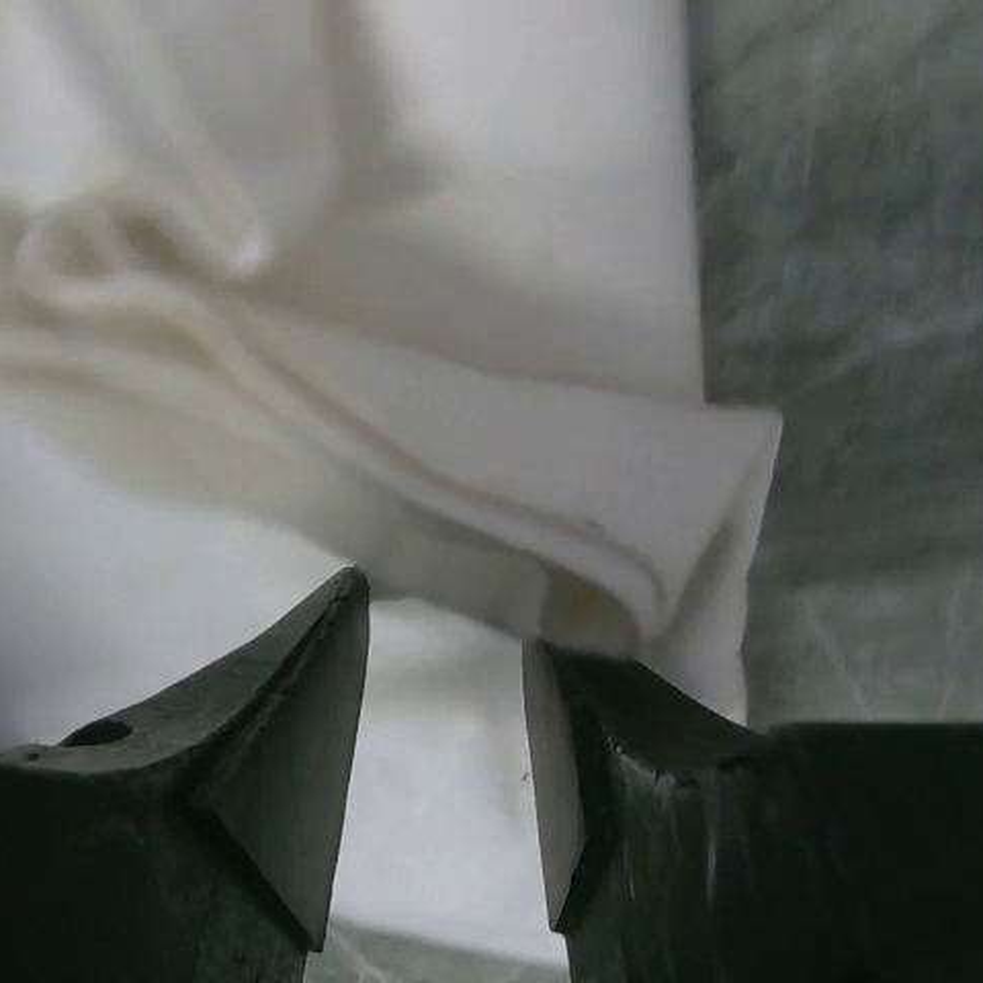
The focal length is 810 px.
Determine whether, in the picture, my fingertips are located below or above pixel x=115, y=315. Below
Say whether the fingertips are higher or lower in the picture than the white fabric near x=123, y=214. Lower
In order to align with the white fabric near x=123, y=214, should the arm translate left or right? Left
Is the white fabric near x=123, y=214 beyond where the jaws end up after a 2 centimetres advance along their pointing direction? Yep
